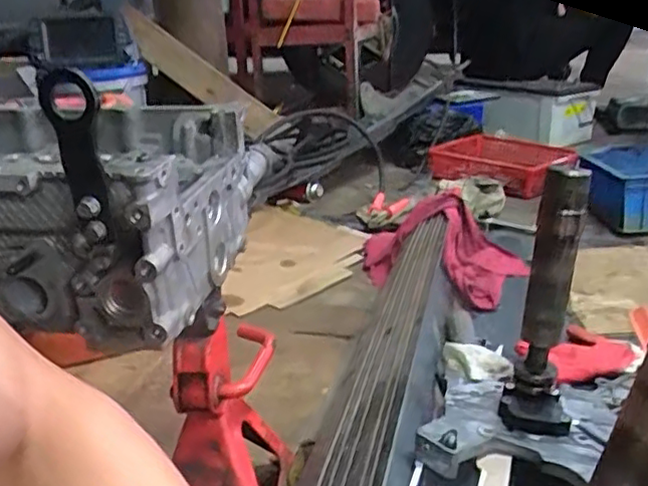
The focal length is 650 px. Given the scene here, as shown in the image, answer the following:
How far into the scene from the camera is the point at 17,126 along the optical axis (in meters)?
0.76

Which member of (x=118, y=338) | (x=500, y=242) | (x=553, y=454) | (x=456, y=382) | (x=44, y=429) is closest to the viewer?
(x=44, y=429)

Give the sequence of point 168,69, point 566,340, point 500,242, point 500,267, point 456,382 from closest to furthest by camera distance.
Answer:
point 456,382, point 566,340, point 500,267, point 500,242, point 168,69

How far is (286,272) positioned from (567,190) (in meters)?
0.74

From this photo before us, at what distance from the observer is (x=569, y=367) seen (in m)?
0.91

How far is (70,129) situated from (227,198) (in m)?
0.23

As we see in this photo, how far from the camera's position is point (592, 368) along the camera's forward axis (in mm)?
894

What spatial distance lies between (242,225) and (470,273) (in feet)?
2.03

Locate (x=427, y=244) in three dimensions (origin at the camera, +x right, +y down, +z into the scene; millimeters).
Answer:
(186, 3, 1162)

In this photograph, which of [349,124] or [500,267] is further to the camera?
[349,124]

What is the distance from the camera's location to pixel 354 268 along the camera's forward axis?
1410 millimetres

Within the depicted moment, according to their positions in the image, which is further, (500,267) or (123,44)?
(123,44)

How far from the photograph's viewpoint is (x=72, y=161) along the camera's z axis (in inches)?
17.88

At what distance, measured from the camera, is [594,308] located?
1.13 meters

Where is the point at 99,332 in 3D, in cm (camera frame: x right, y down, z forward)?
(-18.1, 7.3, 52.4)

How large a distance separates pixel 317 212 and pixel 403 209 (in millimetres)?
288

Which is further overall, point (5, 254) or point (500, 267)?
point (500, 267)

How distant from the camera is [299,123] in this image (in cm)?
258.5

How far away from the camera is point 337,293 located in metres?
1.26

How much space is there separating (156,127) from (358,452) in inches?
16.15

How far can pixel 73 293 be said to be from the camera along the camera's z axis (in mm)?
519

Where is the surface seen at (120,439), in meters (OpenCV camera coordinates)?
(-0.109, 0.105, 0.347)

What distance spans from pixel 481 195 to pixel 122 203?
4.678 feet
